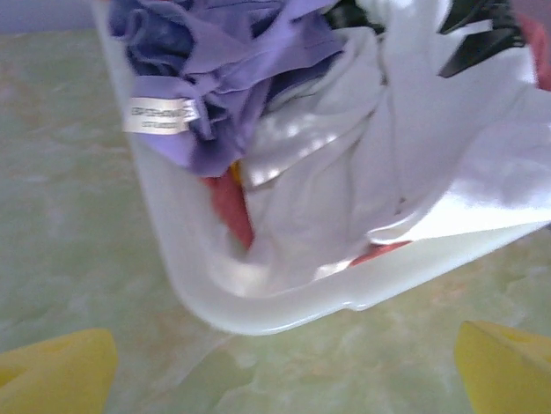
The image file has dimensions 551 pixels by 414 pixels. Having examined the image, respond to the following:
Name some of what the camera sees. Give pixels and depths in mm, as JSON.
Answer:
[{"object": "white basket", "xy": [285, 317], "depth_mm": 133}, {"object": "lavender t-shirt", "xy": [233, 48], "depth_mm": 196}]

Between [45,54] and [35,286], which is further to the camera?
[45,54]

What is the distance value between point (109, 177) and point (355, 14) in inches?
9.60

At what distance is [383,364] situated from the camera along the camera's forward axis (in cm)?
21.8

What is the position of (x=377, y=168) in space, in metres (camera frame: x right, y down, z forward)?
(0.065, -0.024, 0.218)

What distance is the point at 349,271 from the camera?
0.144 m

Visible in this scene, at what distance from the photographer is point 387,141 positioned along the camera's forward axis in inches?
8.79

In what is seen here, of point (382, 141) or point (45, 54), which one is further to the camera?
point (45, 54)

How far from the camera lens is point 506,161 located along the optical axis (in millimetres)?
151

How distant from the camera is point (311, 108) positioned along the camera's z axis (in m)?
0.246

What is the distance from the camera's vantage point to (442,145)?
0.205 metres

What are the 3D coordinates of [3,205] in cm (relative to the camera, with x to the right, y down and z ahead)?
(-21.6, -0.1, 27.2)

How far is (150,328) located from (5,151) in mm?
218

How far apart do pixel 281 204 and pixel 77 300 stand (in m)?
0.153

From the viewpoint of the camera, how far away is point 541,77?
0.695ft

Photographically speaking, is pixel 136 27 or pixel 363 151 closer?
pixel 136 27

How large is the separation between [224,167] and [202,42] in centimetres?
6.9

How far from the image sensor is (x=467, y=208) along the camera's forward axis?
5.18 inches
